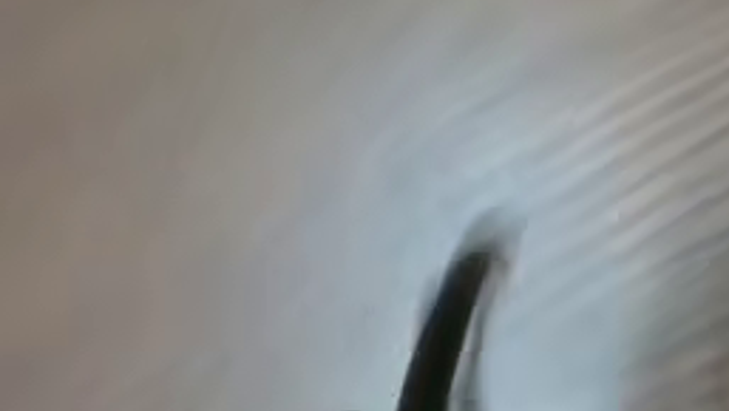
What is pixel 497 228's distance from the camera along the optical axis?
0.353 metres

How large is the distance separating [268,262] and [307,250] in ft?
0.056

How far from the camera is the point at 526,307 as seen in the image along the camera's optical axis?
0.348 m

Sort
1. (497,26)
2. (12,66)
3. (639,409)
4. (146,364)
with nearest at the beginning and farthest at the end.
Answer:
(639,409), (497,26), (146,364), (12,66)

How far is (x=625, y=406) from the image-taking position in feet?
1.101

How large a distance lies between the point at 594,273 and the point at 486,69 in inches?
3.52

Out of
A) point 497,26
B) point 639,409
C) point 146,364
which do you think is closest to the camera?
point 639,409

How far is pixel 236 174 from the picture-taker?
383 mm

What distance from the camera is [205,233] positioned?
0.384 metres

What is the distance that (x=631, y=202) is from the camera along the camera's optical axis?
0.341 metres

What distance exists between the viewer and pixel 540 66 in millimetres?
354

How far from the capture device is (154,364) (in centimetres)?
38.5

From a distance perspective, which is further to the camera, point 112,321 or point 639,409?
point 112,321

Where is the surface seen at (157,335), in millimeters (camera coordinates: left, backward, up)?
(83, -386, -52)

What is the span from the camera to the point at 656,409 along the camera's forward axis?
0.333m

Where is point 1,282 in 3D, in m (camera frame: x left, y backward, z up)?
(0.154, -0.407, -0.032)

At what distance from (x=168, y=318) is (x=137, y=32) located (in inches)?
4.84

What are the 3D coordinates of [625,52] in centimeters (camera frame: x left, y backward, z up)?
(-10.1, -34.6, 5.9)

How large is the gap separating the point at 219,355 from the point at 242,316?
1.8 centimetres

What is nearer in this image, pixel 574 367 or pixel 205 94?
pixel 574 367

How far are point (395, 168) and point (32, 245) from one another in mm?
161

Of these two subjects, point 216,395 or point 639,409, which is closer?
point 639,409

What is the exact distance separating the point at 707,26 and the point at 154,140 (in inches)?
9.02
